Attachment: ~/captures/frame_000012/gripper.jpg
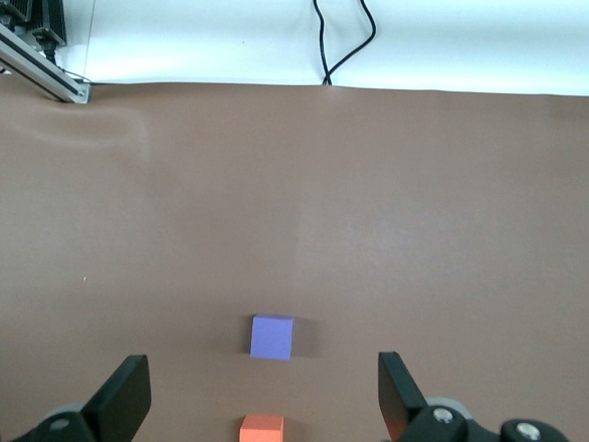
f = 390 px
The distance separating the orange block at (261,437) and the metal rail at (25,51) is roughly 0.688 m.
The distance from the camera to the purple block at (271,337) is 0.593 m.
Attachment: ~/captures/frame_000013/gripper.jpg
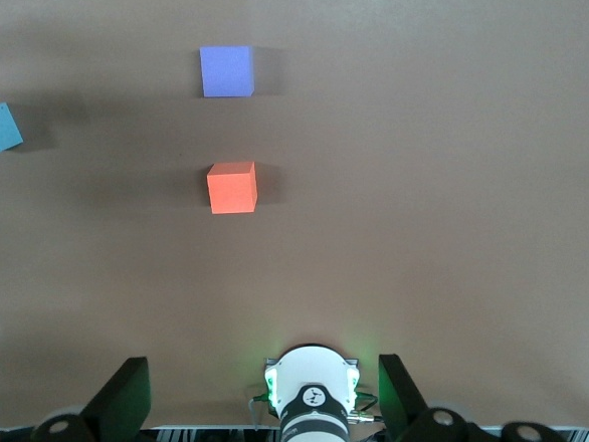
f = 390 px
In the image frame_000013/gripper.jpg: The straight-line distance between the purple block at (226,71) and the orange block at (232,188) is 0.158 m.
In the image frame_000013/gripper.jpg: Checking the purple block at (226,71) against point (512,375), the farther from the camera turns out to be point (512,375).
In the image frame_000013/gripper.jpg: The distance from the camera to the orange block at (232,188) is 0.556 m.
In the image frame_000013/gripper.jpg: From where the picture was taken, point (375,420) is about 0.796 m away.
